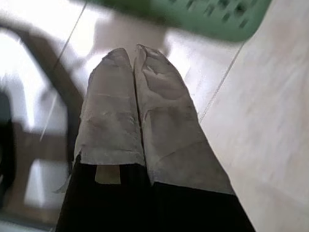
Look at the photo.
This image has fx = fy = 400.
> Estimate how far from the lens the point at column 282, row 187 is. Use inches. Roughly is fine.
37 inches
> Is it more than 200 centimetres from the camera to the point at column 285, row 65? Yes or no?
no
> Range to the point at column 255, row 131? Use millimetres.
925 millimetres
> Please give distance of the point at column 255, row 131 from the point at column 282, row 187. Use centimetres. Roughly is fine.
14 centimetres
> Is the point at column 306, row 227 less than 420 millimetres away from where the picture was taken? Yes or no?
no
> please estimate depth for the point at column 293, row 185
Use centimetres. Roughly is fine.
94 centimetres
